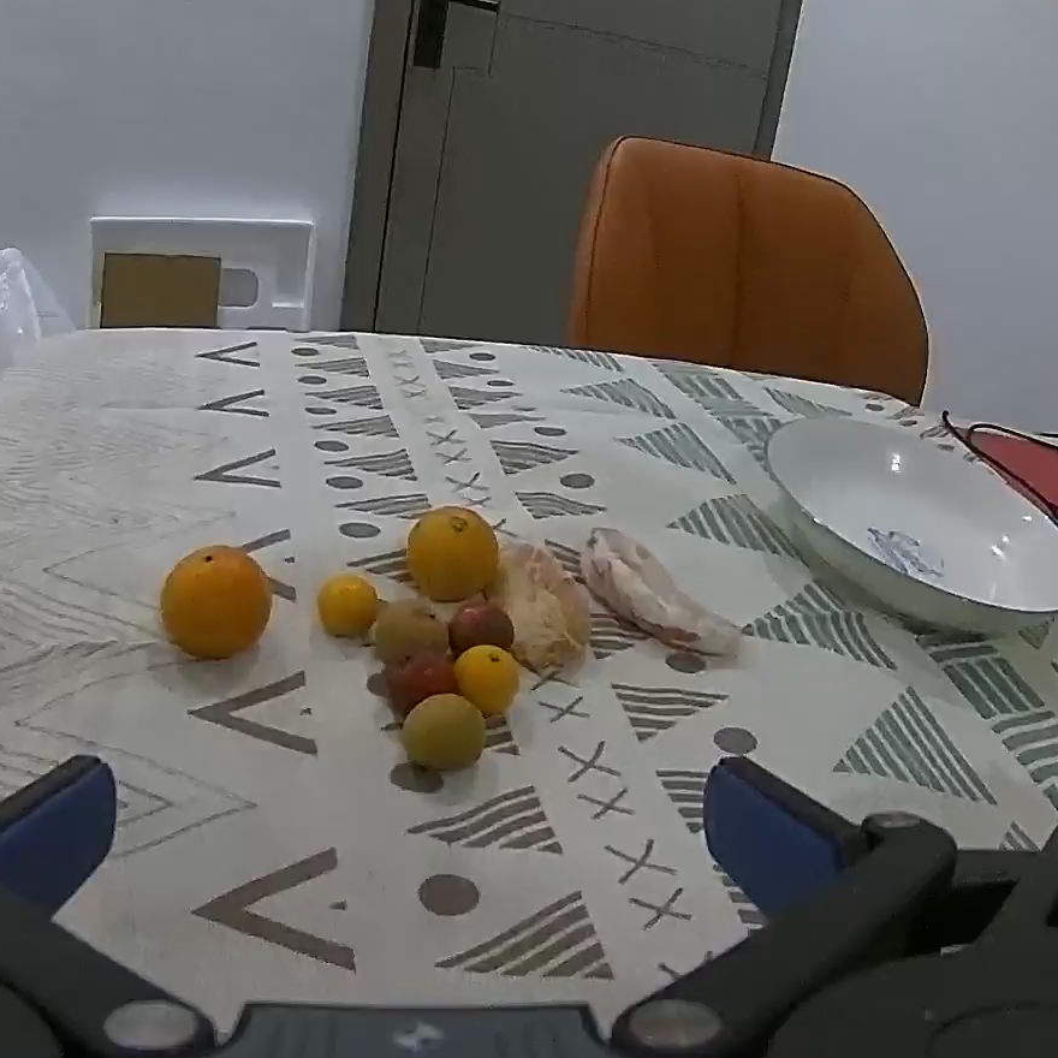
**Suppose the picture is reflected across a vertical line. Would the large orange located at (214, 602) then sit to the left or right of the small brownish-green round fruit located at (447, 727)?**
Right

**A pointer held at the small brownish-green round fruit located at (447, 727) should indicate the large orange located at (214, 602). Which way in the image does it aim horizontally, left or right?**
Left

